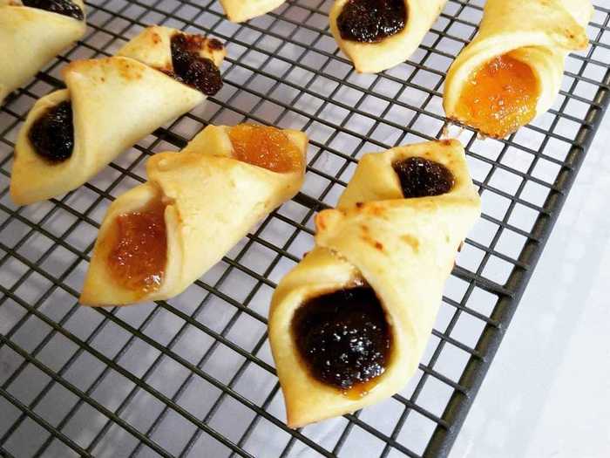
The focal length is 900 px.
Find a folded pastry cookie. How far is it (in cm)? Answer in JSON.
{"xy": [371, 282], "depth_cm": 17.2}
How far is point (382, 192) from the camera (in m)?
0.186
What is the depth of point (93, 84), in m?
0.213
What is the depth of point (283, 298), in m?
0.177
